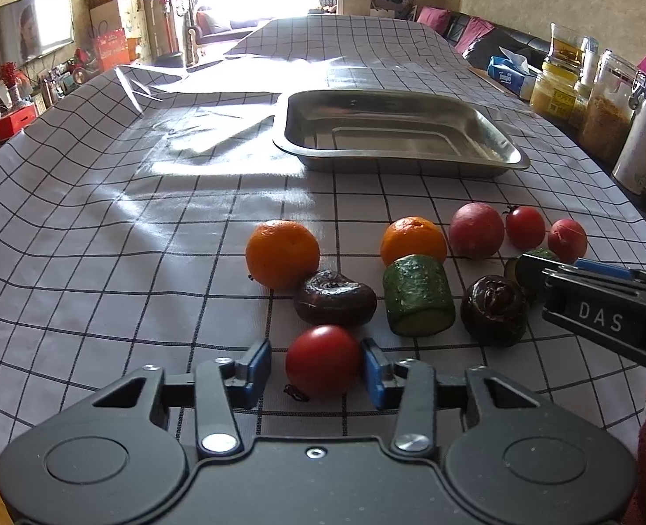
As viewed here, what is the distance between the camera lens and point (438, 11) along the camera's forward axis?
2482 mm

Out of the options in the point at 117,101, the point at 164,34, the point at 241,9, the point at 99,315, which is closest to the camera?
the point at 99,315

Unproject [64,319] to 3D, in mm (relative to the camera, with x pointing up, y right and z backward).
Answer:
(-38, -177, -171)

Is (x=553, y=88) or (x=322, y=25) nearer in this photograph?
(x=553, y=88)

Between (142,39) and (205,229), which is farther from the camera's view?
(142,39)

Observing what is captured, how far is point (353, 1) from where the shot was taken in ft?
9.88

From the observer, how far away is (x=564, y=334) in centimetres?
17.2

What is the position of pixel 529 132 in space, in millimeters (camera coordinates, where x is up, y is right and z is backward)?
(200, 315, -399)

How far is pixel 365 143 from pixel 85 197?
299 millimetres

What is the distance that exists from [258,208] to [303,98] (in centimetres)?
18.8

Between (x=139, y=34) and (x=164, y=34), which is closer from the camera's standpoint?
(x=139, y=34)

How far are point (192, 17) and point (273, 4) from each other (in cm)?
109.4

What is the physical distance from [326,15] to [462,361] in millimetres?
951

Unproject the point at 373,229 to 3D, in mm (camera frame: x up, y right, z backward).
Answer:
(23, 36, -233)

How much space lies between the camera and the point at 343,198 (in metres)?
0.26

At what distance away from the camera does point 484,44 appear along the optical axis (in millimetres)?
783

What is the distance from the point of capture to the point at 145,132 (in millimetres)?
362

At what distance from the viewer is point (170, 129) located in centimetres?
36.2

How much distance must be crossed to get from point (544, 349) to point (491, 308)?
57mm

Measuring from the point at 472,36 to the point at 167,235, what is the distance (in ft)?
8.70

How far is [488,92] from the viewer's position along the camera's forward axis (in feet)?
1.74

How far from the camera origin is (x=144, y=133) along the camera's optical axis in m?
0.36

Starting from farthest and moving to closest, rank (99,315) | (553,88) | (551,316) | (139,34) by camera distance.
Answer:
(139,34) → (553,88) → (99,315) → (551,316)
